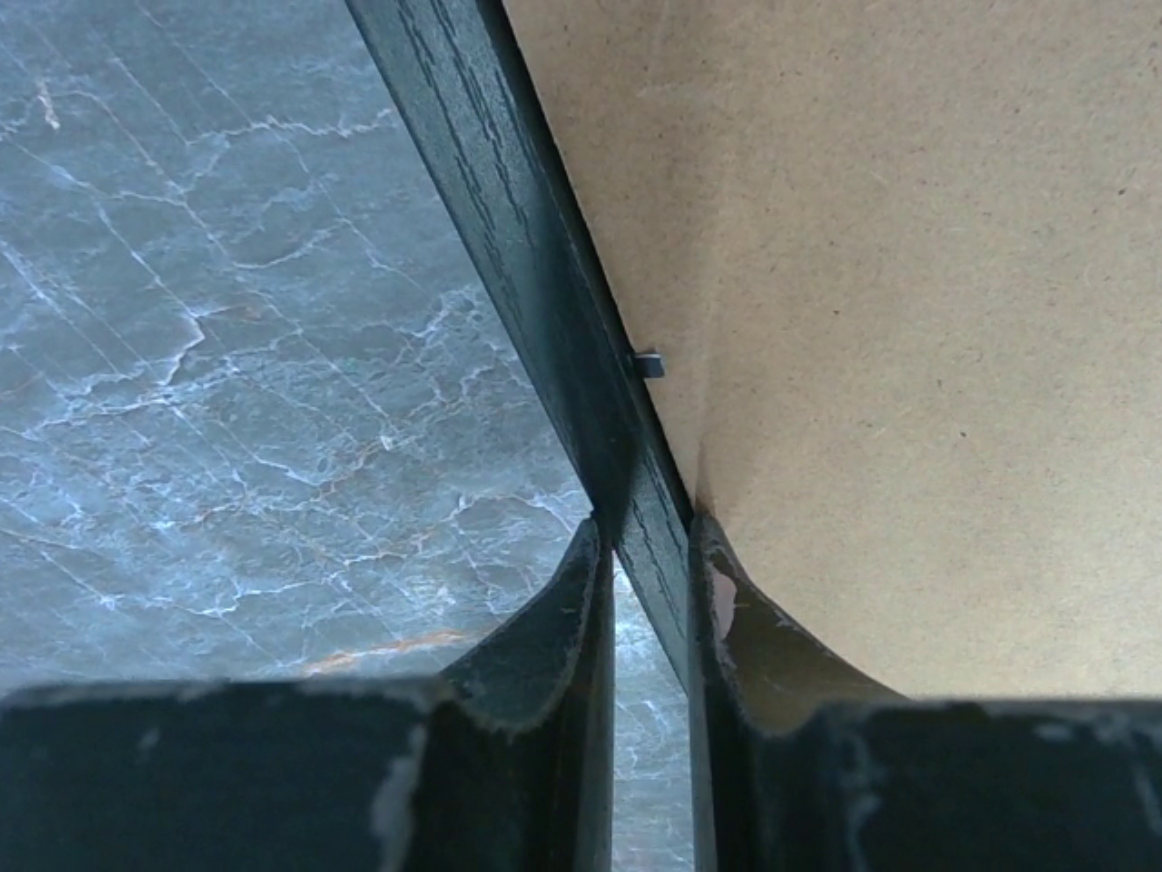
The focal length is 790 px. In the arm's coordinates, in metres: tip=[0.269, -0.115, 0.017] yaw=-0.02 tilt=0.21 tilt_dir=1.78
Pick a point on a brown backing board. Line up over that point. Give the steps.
Brown backing board: pixel (1006, 237)
Spot straight below the gripper: (655, 513)
Gap right in the picture ≈ 0.052 m
Gap up in the picture ≈ 0.060 m
Picture right, in the arm's axes = (cos(yaw), sin(yaw)) = (cos(-0.02), sin(-0.02)) = (1.000, -0.020)
Picture up, in the arm's axes = (-sin(yaw), cos(yaw)) = (0.020, 1.000)
Move = gap right * picture right + gap up * picture up = 0.052 * (1.000, -0.020) + 0.060 * (0.020, 1.000) = (0.053, 0.059) m
Goal = tip + move = (0.269, -0.115) + (0.053, 0.059) = (0.322, -0.056) m
Distance to move = sqrt(0.053^2 + 0.059^2) = 0.079 m
Already lined up (within 0.02 m)? 0.079 >= 0.02, so no
